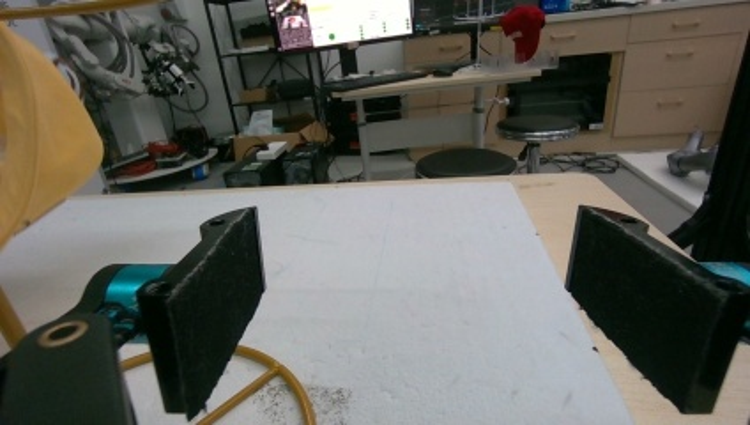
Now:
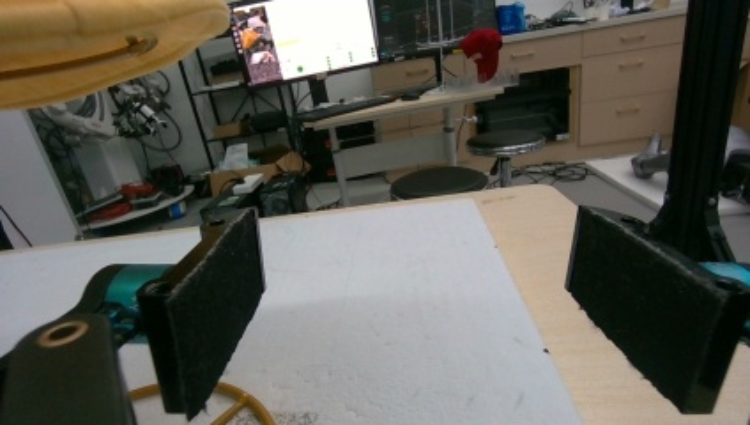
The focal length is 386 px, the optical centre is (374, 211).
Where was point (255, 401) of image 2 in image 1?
[287, 371]
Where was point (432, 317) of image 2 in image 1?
[470, 302]
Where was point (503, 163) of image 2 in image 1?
[532, 149]
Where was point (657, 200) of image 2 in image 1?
[691, 200]
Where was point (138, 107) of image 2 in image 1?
[168, 66]
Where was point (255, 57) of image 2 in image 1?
[287, 21]
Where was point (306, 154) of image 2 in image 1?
[331, 126]
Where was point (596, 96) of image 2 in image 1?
[638, 86]
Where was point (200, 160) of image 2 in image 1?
[225, 123]
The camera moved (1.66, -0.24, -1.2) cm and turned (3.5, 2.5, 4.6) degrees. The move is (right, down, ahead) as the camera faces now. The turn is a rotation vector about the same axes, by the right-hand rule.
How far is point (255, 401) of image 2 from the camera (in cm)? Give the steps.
Same point in image 1: (287, 371)
Lens distortion: small
With the camera's turn undone = (287, 371) rotated by (-3.5, -2.5, -4.6) degrees = (281, 409)
Shift in x = 281 − 255 = 26 px
Pixels from centre = 281 − 374 = -93 px
Depth = (focal length × move right − pixels from centre × move ahead) / shift = (386 × 1.66 − (-93) × (-1.2)) / 26 = (640.76 − 111.6) / 26 = 529.16 / 26 = 20.4 cm
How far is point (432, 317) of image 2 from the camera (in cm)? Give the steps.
Same point in image 1: (470, 302)
Lens distortion: small
With the camera's turn undone = (470, 302) rotated by (-3.5, -2.5, -4.6) degrees = (462, 319)
Shift in x = 462 − 432 = 30 px
Pixels from centre = 462 − 374 = 88 px
Depth = (focal length × move right − pixels from centre × move ahead) / shift = (386 × 1.66 − 88 × (-1.2)) / 30 = (640.76 − (-105.6)) / 30 = 746.36 / 30 = 24.9 cm
